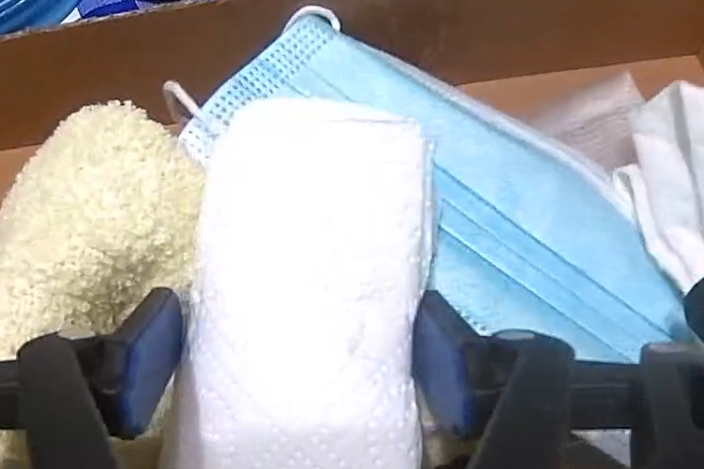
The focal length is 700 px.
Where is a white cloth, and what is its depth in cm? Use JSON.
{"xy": [313, 235], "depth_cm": 14.5}
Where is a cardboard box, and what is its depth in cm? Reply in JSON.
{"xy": [527, 32], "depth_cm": 25.7}
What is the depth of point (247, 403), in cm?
12.6
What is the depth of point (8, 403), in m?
0.087
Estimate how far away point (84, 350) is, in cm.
10.0
